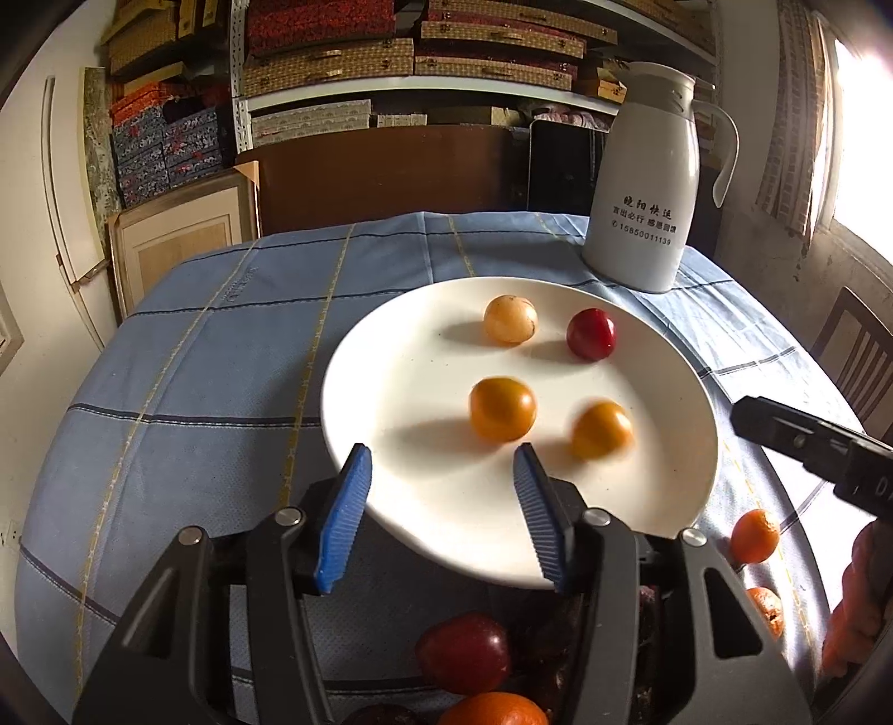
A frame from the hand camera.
### If you swept your eyes up from the bottom edge of the picture, which of the dark red fruit seen at column 590, row 333 or the white thermos jug seen at column 648, row 184 would you come to first?
the dark red fruit

### Is there more horizontal room between the dark red fruit seen at column 590, row 333 and the right edge of the photo than between it and the left edge?
no

